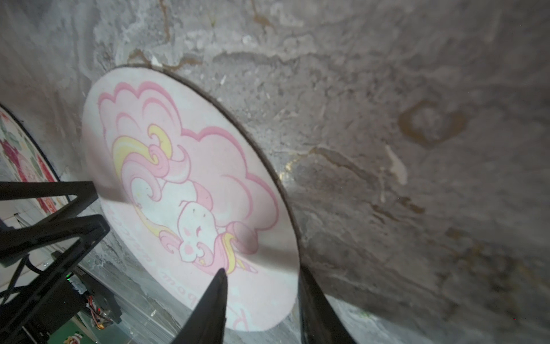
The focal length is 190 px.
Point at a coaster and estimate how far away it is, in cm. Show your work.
Location: (193, 205)
Endpoints: (97, 81), (286, 316)
Size in pixels = sqrt((286 - 97)**2 + (316 - 81)**2) = 302 px
True size ~ 16.8 cm
Depth = focal length * true size / size in pixels = 190 * 16.8 / 302 = 10.6 cm
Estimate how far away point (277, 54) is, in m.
0.06
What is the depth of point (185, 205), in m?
0.12
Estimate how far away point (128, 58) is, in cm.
9.4
